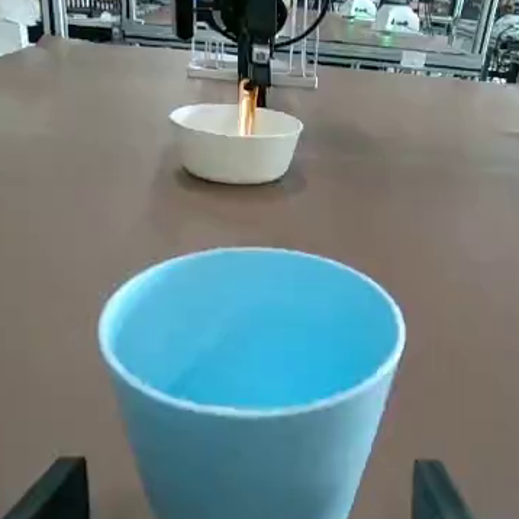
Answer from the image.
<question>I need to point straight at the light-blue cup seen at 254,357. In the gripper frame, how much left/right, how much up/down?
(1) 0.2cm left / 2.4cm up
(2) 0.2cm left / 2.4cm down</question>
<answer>(1)</answer>
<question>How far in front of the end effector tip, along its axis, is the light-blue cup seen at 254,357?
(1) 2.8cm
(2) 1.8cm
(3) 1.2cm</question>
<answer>(1)</answer>
